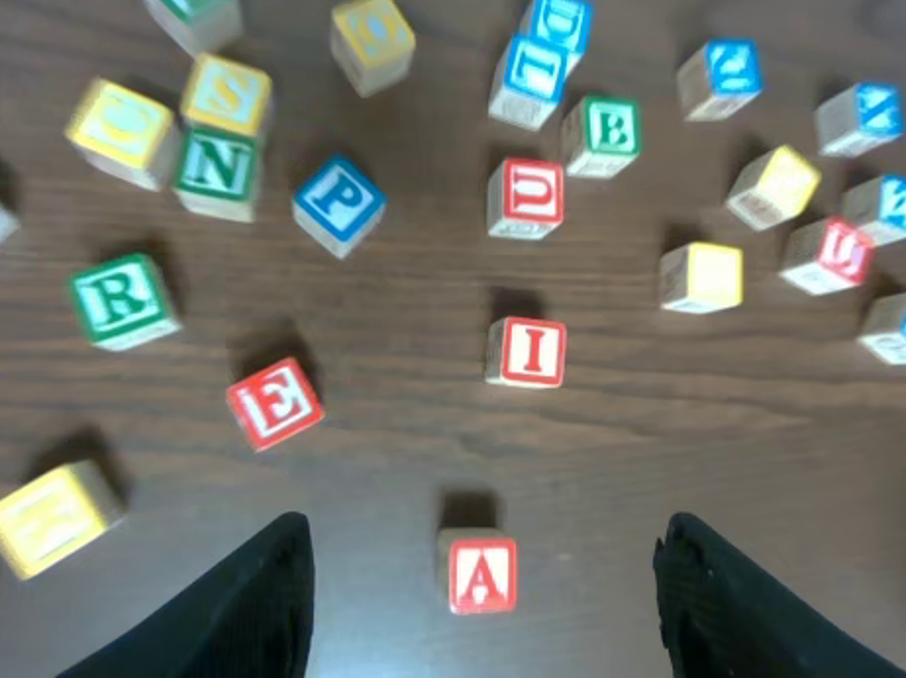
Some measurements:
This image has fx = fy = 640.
[request] 1.8 inches of clearance, enough for the yellow block at [120, 122]?
[reply] yes
[request] Find the distance between the yellow block at [120, 122] and the camera. Give it in inches. Just the number.
[reply] 10.2
